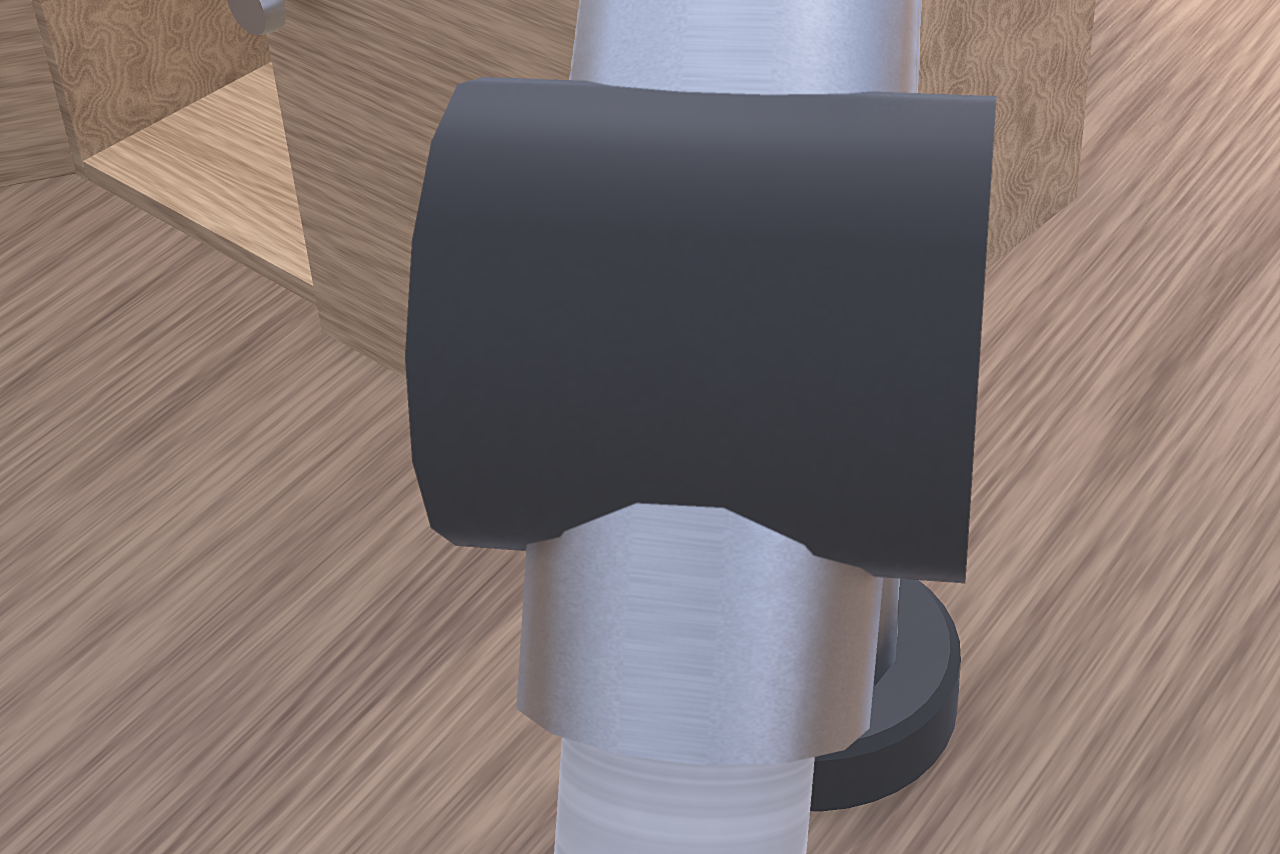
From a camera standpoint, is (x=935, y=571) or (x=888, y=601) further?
(x=888, y=601)

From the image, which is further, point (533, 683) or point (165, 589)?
point (165, 589)

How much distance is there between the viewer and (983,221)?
0.324m

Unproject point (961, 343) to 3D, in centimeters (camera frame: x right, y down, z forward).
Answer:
(4.9, -1.3, 32.1)

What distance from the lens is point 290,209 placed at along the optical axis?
105.7cm

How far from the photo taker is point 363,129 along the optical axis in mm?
876

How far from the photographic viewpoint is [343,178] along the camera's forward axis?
35.67 inches

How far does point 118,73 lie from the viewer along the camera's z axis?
3.603 feet

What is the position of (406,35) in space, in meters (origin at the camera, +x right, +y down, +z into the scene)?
(-0.092, -0.154, 0.820)

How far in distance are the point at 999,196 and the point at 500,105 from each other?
665 millimetres

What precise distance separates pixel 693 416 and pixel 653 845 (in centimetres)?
8.0

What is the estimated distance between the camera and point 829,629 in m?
0.354

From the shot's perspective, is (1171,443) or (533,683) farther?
(1171,443)

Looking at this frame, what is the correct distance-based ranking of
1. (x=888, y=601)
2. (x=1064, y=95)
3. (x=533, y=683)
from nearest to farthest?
(x=533, y=683), (x=888, y=601), (x=1064, y=95)

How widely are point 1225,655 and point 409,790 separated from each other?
0.315 metres

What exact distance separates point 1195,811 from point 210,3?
0.681 m

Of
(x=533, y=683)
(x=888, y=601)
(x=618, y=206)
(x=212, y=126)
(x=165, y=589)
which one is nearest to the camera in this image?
(x=618, y=206)

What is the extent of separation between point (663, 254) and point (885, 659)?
1.459 ft

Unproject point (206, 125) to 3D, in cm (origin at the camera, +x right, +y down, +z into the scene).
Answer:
(-23.4, -16.2, 112.5)

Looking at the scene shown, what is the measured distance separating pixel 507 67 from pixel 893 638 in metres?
0.257

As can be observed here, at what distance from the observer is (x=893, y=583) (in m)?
0.732

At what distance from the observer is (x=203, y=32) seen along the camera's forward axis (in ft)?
3.708

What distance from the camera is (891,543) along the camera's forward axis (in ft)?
1.122
